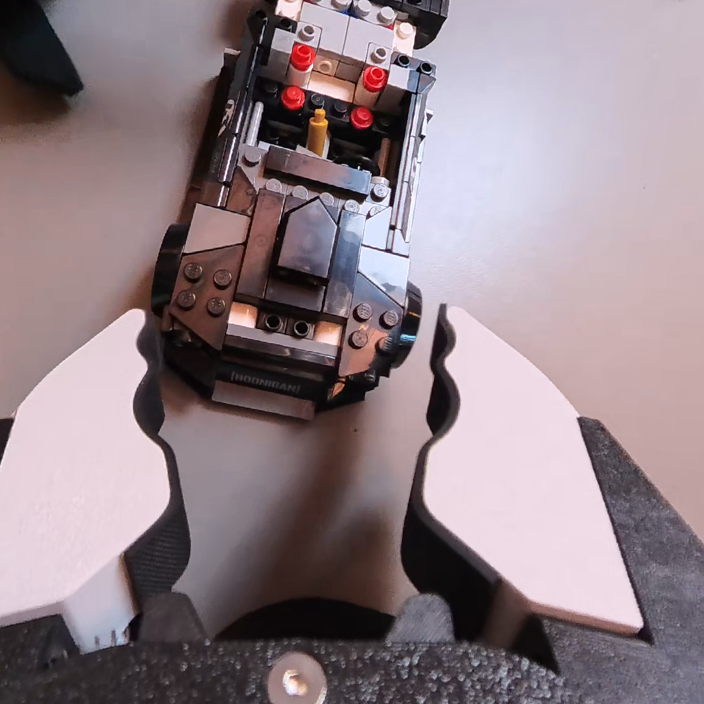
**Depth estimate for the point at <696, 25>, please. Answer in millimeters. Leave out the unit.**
239

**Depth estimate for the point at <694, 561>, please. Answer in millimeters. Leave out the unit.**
72

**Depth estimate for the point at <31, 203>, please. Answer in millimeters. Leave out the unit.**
145

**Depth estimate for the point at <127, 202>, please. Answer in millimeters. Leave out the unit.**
154

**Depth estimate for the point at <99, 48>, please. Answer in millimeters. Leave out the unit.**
159

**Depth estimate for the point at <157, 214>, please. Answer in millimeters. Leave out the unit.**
156

